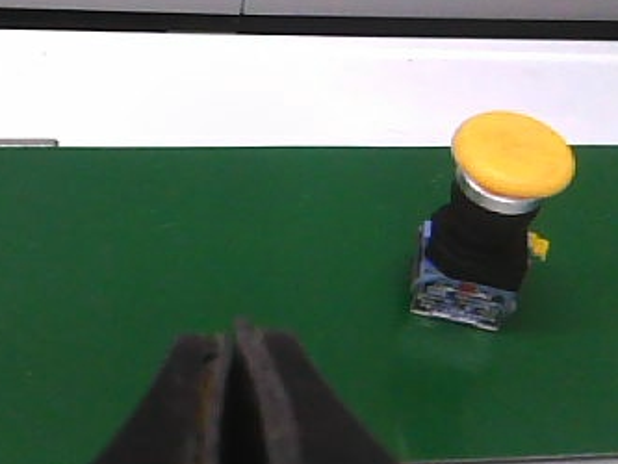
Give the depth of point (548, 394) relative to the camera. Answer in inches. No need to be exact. 13 inches.
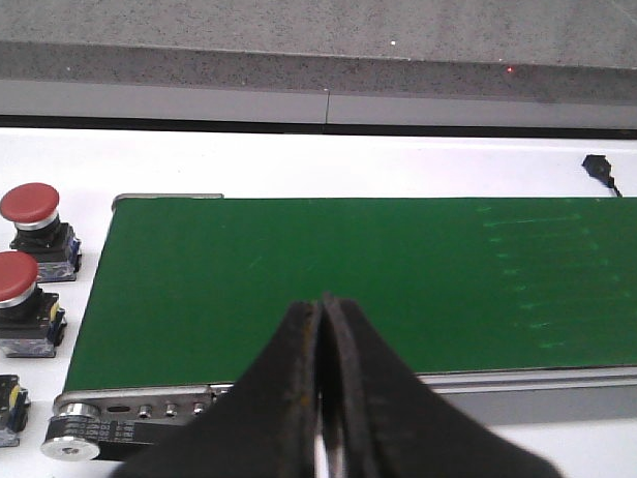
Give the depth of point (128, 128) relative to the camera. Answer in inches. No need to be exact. 22 inches.
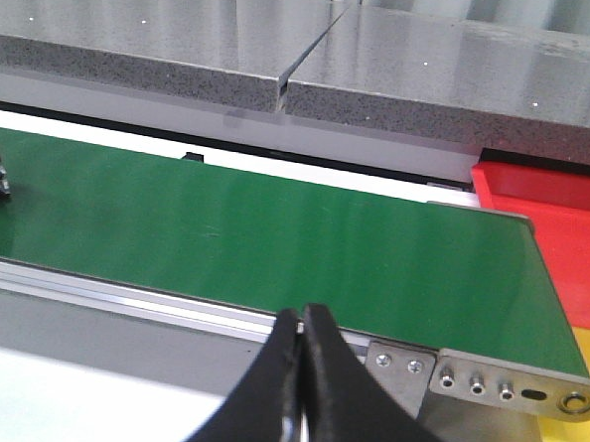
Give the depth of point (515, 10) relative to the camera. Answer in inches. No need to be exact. 42 inches.
